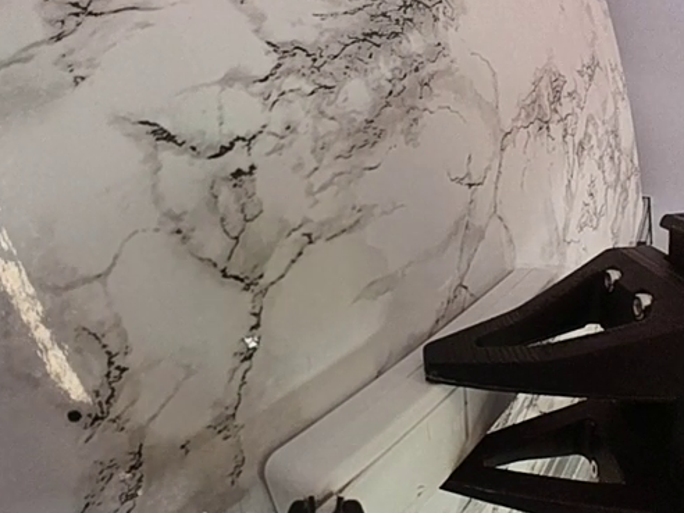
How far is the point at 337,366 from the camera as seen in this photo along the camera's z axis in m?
0.12

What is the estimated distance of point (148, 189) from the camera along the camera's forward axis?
0.09 metres

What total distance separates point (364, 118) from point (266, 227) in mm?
47

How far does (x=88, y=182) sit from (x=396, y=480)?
3.78 inches

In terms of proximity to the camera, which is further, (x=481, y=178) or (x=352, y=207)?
(x=481, y=178)

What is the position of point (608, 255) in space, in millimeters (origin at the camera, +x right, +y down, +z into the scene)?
(86, -1, 135)

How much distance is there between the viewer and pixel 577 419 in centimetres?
14.8

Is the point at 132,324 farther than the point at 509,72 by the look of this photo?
No

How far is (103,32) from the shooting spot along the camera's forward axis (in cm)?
7.6

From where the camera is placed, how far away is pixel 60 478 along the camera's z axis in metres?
0.07

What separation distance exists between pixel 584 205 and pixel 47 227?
31.8cm

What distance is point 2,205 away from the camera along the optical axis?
65 mm

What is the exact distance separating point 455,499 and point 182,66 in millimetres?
185

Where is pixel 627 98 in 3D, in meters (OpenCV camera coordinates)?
(0.350, -0.196, 0.483)

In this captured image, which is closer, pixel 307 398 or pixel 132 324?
pixel 132 324

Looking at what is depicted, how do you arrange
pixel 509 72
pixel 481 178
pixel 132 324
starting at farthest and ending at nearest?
pixel 509 72, pixel 481 178, pixel 132 324

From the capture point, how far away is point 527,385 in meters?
0.11

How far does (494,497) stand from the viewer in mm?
124

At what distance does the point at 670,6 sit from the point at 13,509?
686 millimetres

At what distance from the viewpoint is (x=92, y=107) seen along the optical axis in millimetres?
76

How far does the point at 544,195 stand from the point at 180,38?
0.669ft

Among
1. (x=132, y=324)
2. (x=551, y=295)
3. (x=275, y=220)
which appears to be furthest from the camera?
(x=551, y=295)

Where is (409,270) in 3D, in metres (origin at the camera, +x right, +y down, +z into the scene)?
(0.021, 0.004, 0.145)
